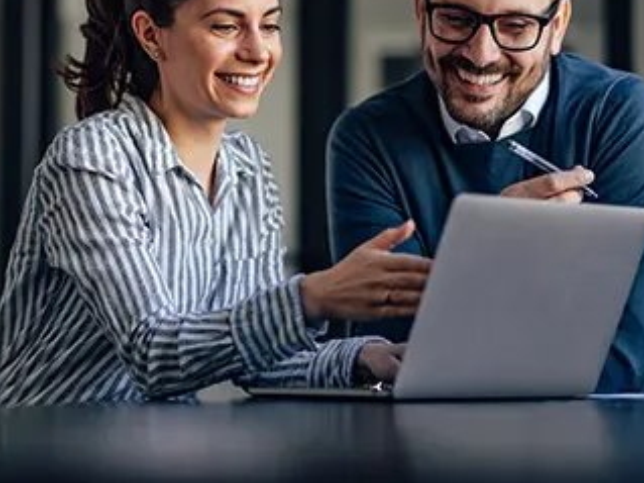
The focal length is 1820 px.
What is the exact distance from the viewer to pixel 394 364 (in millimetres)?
1880

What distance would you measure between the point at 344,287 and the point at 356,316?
0.13 ft

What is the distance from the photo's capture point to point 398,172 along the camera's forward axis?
2.23 m

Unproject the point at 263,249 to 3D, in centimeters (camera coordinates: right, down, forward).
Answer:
(-7, 1, 213)

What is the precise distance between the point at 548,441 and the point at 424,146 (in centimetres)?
132

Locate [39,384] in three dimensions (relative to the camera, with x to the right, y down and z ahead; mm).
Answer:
(-298, 151, 1910)

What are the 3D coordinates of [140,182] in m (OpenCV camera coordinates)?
(-0.20, -0.06, 1.96)

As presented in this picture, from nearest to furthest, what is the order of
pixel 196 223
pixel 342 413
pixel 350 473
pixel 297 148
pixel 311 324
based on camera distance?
pixel 350 473 < pixel 342 413 < pixel 311 324 < pixel 196 223 < pixel 297 148

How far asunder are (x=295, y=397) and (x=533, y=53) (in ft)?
2.08

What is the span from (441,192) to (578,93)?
22 centimetres

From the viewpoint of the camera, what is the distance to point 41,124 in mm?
5179

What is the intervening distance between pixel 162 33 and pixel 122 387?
1.38 feet

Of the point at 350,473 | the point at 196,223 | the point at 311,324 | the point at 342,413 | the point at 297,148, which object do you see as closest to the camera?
the point at 350,473

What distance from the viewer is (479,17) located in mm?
2215

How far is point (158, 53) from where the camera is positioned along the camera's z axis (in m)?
2.09

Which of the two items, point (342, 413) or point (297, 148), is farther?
point (297, 148)

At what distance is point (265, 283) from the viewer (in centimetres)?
214

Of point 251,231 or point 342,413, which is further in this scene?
point 251,231

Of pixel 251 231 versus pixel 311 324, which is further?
pixel 251 231

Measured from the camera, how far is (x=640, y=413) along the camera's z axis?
134cm

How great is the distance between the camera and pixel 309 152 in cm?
489

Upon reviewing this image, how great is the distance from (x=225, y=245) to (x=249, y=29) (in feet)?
0.81

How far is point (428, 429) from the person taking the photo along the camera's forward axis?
1.10m
